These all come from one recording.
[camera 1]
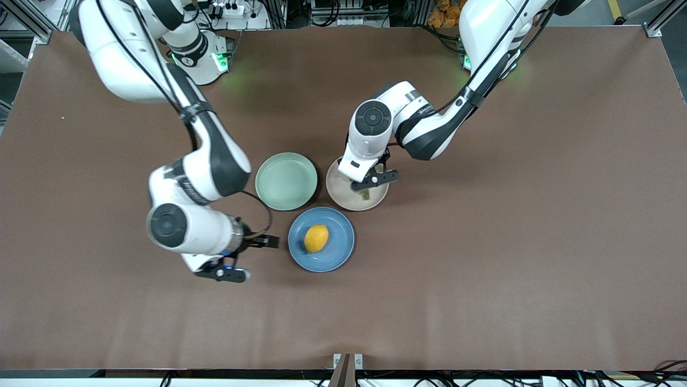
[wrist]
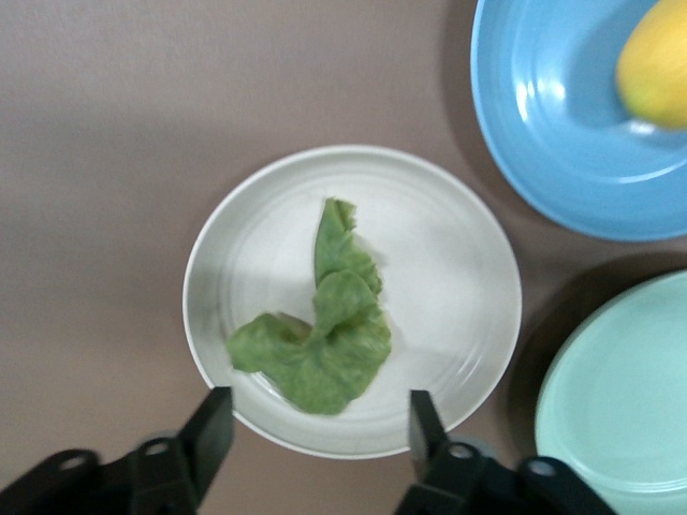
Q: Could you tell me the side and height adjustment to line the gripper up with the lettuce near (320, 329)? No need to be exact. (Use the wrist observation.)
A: 6 mm left / 15 mm up
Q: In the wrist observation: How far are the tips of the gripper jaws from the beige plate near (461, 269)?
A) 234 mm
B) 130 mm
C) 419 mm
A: B
